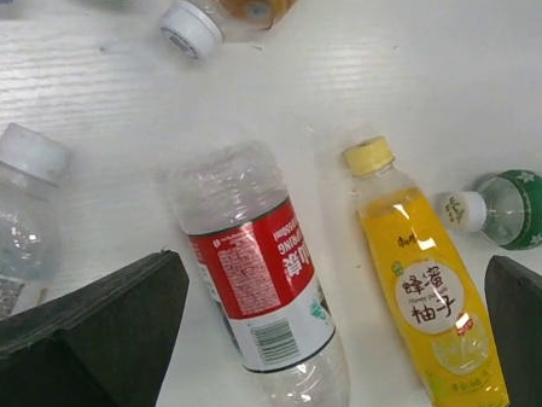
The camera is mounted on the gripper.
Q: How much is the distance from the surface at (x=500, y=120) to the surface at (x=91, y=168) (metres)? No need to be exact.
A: 0.32
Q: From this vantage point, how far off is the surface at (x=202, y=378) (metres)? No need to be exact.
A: 0.35
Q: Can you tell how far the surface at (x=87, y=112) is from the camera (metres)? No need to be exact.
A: 0.31
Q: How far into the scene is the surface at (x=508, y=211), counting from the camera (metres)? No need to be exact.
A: 0.37
